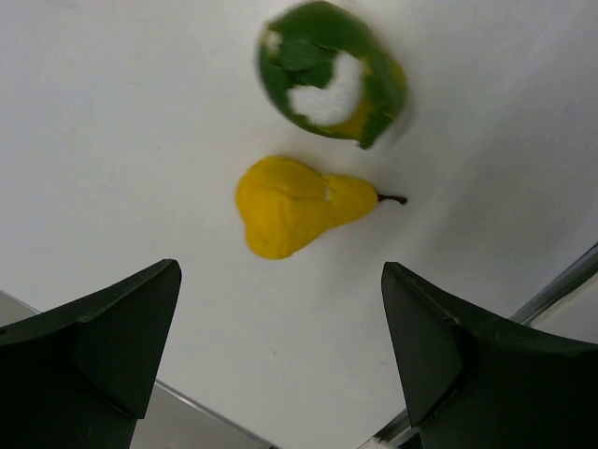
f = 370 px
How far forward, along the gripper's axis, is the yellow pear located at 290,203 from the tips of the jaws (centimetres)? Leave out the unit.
5.8
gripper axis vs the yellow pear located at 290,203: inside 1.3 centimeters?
no
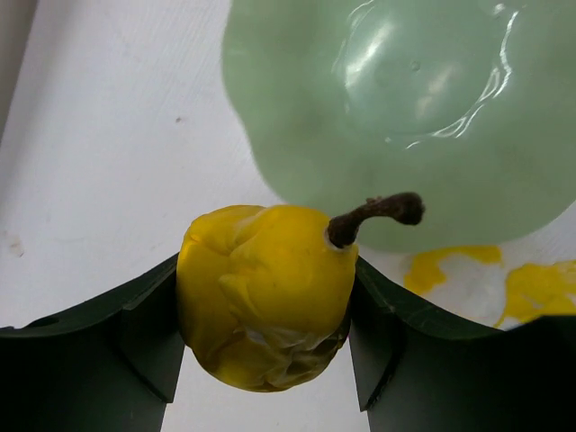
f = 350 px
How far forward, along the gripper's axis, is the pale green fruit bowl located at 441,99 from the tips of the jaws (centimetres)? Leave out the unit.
12.3
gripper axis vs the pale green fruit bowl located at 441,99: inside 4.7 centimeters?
no
